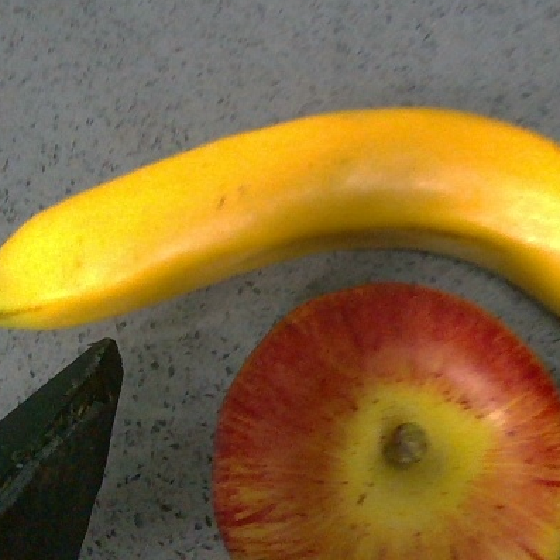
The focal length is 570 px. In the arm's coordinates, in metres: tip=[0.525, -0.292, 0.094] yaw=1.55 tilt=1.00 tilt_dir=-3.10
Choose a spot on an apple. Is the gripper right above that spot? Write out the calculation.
Apple: at (395, 449)
Spot straight below the gripper: (344, 348)
Gap right in the picture ≈ 0.007 m
Gap up in the picture ≈ -0.017 m
Picture right, in the arm's axes = (cos(yaw), sin(yaw)) = (cos(1.55), sin(1.55)) = (0.021, 1.000)
Picture up, in the arm's axes = (-sin(yaw), cos(yaw)) = (-1.000, 0.021)
Move = gap right × picture right + gap up × picture up = 0.007 × (0.021, 1.000) + (-0.017) × (-1.000, 0.021) = (0.017, 0.007) m
New position = tip + move = (0.525, -0.292) + (0.017, 0.007) = (0.542, -0.285) m
Length of the move = √(0.017² + 0.007²) = 0.018 m
Lined up (within 0.02 m)? 0.018 < 0.02, so yes
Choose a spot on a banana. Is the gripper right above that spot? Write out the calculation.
Banana: at (339, 201)
Spot straight below the gripper: (344, 348)
Gap right in the picture ≈ 0.000 m
Gap up in the picture ≈ 0.042 m
Picture right, in the arm's axes = (cos(yaw), sin(yaw)) = (cos(1.55), sin(1.55)) = (0.021, 1.000)
Picture up, in the arm's axes = (-sin(yaw), cos(yaw)) = (-1.000, 0.021)
Move = gap right × picture right + gap up × picture up = 0.000 × (0.021, 1.000) + 0.042 × (-1.000, 0.021) = (-0.042, 0.001) m
New position = tip + move = (0.525, -0.292) + (-0.042, 0.001) = (0.483, -0.291) m
Length of the move = √((-0.042)² + 0.001²) = 0.042 m
Lined up (within 0.02 m)? 0.042 ≥ 0.02, so no
